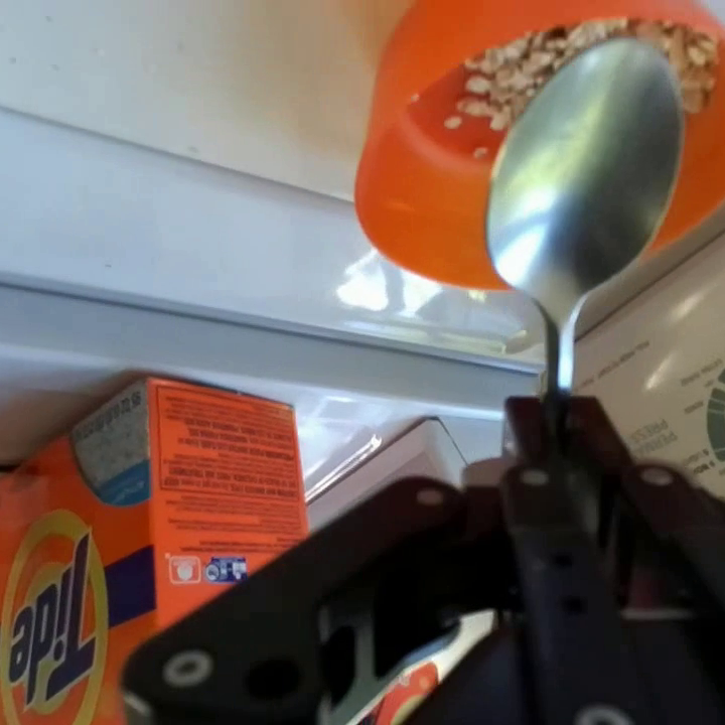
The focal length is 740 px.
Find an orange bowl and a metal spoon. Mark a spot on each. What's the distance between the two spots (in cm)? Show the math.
Orange bowl: pixel (422, 174), depth ≈ 25.8 cm
Metal spoon: pixel (587, 164), depth ≈ 13.9 cm
Offset across the image ≈ 4.2 cm
Depth offset = 25.8 - 13.9 = 11.9 cm
Straight-line distance = sqrt(offset across the image^2 + depth offset^2) = sqrt(4.2^2 + 11.9^2) = 12.6 cm
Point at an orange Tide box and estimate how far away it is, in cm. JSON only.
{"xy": [149, 510], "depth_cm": 35.0}
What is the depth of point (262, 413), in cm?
42.1
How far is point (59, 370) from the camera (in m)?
0.373
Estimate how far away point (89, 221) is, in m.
0.279
